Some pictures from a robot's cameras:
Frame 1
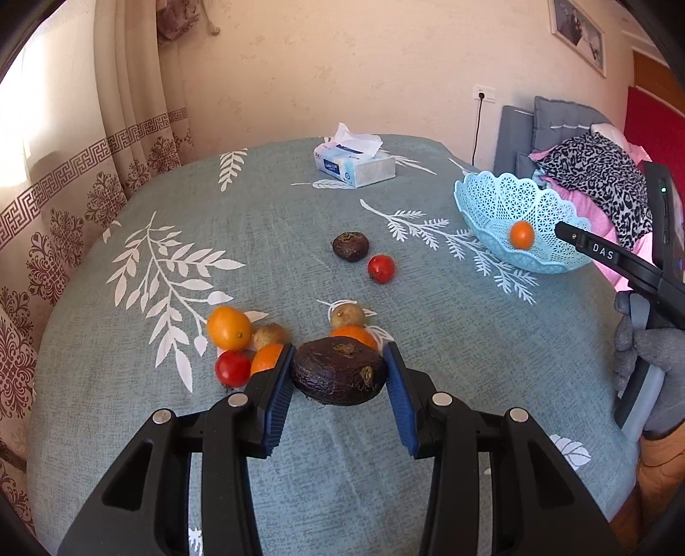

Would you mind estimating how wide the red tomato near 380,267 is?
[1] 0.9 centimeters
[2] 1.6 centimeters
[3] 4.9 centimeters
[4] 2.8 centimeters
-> [4]
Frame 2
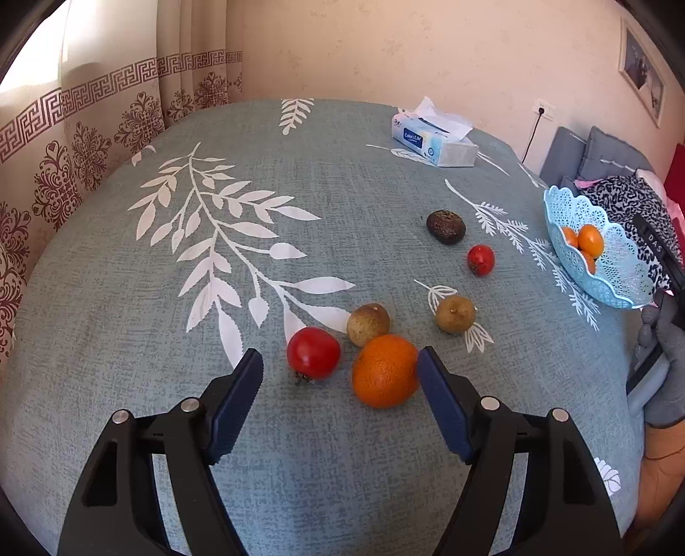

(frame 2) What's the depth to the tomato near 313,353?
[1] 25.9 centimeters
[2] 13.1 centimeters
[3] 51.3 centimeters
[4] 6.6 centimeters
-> [2]
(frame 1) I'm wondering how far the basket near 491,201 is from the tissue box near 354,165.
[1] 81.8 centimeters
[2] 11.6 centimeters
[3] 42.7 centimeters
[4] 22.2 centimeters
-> [4]
